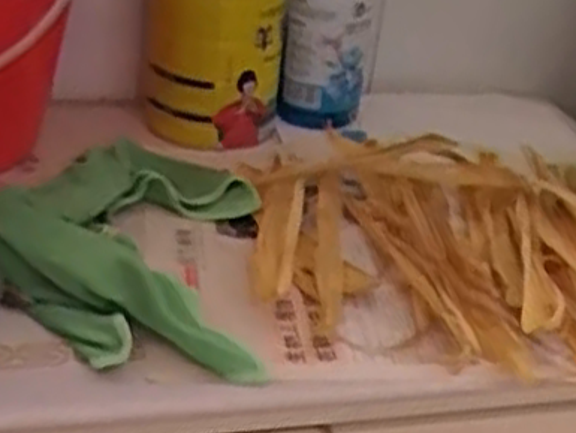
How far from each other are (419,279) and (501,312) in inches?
1.99

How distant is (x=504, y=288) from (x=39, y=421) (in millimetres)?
278

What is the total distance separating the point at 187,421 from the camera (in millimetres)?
519

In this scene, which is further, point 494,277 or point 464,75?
point 464,75

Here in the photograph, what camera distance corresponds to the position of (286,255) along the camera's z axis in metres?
0.60

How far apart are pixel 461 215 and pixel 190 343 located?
0.818 feet

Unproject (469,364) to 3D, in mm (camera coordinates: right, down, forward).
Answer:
(96, 78, 554)

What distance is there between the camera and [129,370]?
52.5 cm

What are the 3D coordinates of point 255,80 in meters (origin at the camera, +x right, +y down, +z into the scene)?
(-0.024, -0.101, 0.761)

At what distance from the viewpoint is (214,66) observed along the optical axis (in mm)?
736

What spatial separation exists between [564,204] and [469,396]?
205 mm

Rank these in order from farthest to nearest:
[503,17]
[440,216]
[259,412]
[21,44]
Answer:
[503,17]
[440,216]
[21,44]
[259,412]

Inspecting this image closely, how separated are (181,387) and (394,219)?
0.684 ft

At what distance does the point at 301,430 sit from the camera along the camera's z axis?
55.0 centimetres

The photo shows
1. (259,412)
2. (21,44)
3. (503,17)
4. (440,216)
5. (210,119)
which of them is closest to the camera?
(259,412)

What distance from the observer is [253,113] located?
78.7cm

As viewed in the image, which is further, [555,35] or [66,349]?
[555,35]

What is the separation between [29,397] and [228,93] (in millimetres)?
322

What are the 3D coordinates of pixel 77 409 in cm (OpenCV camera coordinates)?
(-10.1, 9.2, 49.1)

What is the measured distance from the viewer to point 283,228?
2.103 feet

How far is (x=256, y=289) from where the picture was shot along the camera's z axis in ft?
1.95

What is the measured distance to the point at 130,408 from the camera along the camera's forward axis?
0.50 meters

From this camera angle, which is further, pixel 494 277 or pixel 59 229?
pixel 494 277
